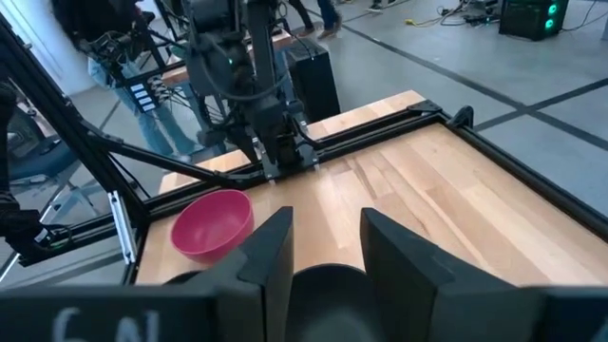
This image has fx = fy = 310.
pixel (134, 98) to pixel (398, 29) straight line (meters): 3.68
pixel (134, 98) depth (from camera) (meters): 1.98
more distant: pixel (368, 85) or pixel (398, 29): pixel (398, 29)
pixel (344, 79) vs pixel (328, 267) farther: pixel (344, 79)
